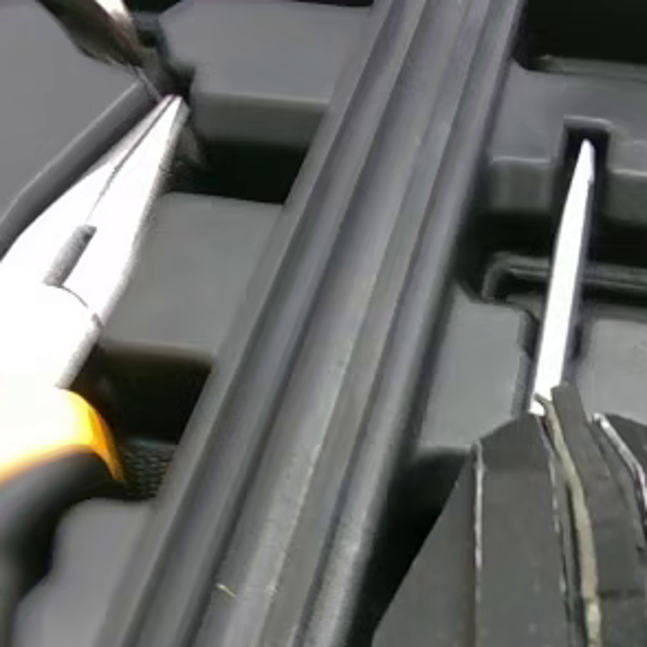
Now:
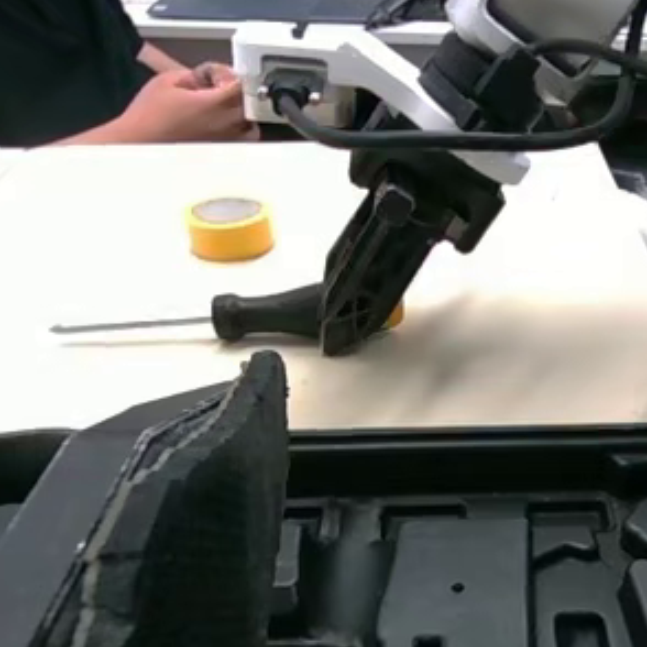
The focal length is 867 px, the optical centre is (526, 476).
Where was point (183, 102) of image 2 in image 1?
out of view
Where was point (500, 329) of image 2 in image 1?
out of view
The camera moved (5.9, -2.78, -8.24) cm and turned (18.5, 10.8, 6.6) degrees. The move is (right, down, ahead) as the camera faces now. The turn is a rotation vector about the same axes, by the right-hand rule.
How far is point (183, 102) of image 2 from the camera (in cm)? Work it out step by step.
Match in image 1: out of view, so can't triangulate
Estimated depth ≈ 83.7 cm
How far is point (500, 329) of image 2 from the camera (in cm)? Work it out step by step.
Match in image 1: out of view, so can't triangulate
Estimated depth ≈ 42.3 cm
